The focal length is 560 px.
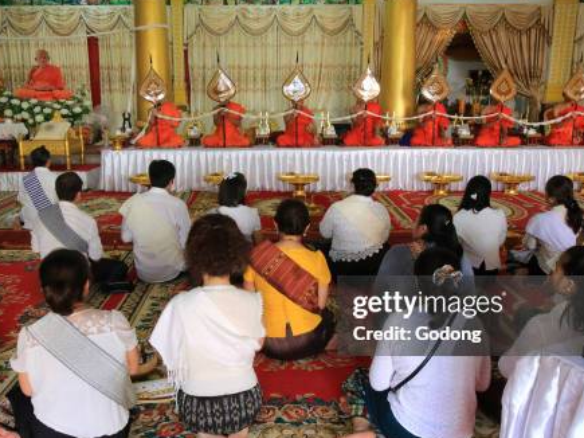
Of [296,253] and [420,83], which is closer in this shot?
[296,253]

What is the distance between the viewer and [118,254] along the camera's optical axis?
473cm

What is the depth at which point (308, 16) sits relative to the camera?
39.0ft

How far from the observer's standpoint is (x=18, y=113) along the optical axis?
7.92 metres

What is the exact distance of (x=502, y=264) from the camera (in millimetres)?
4389

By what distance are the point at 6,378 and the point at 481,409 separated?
2.26 m

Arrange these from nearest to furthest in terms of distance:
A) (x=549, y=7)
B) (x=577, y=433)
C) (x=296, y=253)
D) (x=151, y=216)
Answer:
(x=577, y=433), (x=296, y=253), (x=151, y=216), (x=549, y=7)

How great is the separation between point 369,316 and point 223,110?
4.63 m

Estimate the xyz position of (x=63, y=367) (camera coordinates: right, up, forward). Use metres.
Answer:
(-0.74, -0.48, 1.75)

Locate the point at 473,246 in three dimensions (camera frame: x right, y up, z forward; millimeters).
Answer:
(1161, -177, 3633)

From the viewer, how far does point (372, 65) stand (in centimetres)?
1191

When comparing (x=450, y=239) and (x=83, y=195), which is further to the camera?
(x=83, y=195)

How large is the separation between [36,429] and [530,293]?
321cm

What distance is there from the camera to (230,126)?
757 centimetres

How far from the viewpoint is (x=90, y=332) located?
1.76 m

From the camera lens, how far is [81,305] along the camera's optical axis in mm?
1813

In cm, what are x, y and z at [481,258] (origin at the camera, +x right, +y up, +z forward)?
(121, -25, 363)

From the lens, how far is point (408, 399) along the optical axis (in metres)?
1.96

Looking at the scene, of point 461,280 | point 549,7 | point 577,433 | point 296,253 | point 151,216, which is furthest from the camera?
point 549,7

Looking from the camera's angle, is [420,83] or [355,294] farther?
[420,83]

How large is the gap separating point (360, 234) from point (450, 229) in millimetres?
802

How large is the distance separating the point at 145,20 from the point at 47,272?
8.03 m

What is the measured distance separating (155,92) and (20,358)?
6.04 metres
